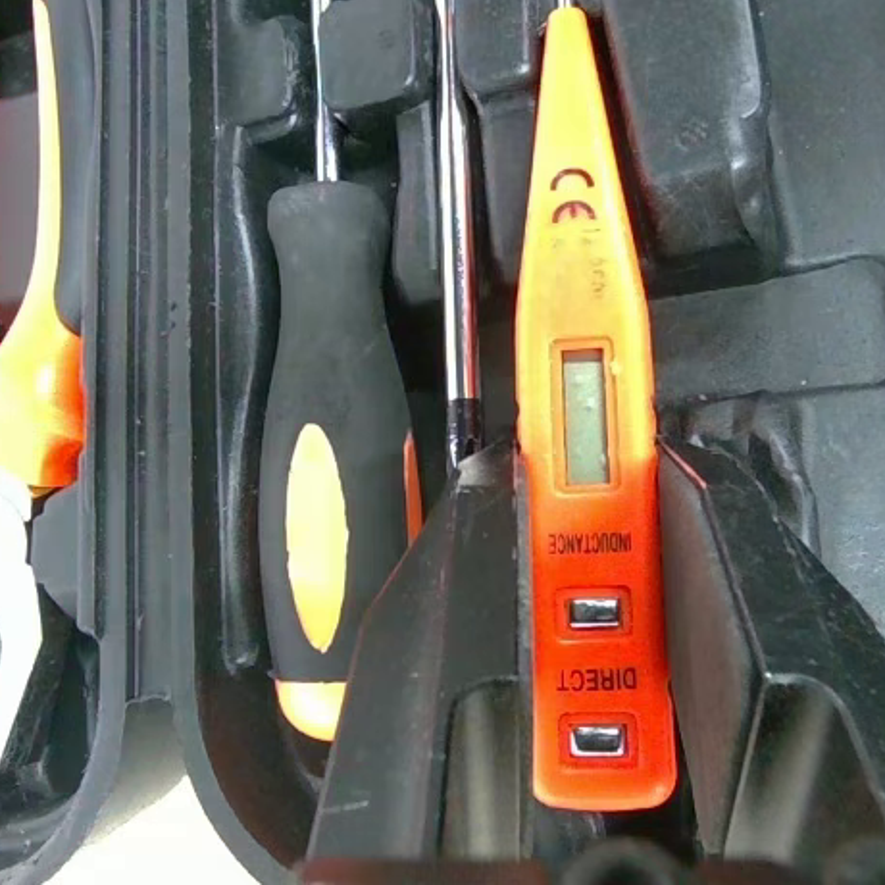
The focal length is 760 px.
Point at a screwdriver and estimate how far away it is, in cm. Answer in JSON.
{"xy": [339, 412], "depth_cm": 10.6}
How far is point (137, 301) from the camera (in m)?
0.116
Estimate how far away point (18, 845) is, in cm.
11.5
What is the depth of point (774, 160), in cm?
11.3
